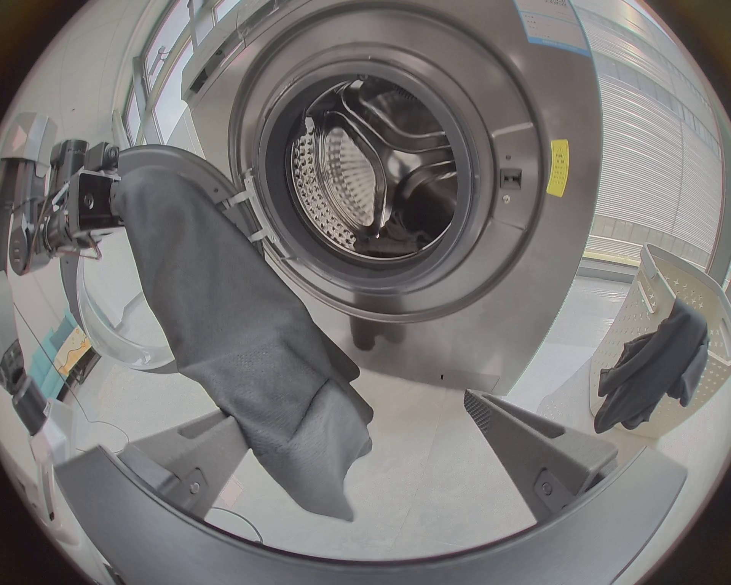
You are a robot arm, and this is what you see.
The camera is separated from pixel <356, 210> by 56.9 cm.
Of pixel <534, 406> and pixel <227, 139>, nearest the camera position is pixel <227, 139>.
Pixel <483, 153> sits 14.9 cm from the camera.
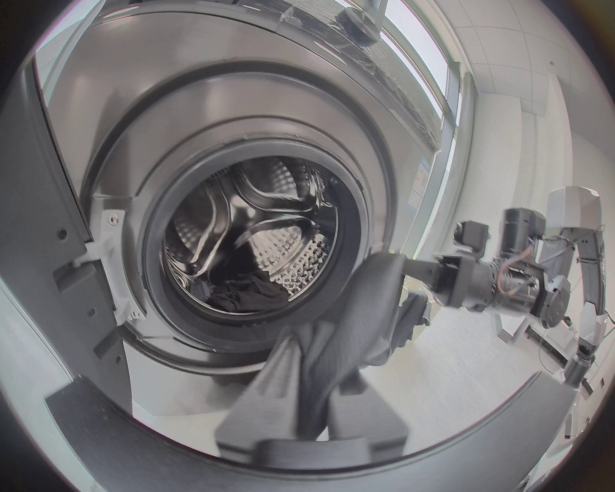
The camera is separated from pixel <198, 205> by 36.5 cm.
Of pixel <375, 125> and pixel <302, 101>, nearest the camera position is pixel <302, 101>.
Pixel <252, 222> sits 44.4 cm from the camera.
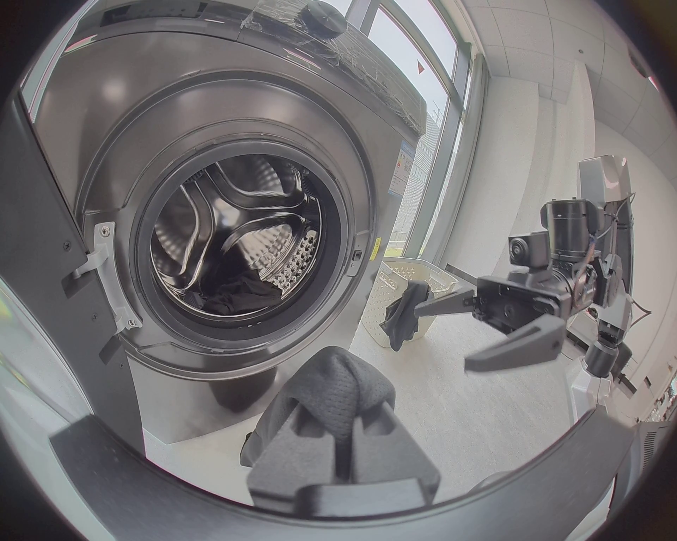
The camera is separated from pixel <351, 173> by 26.7 cm.
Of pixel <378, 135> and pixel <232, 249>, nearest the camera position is pixel <378, 135>.
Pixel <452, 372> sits 70.1 cm from the camera.
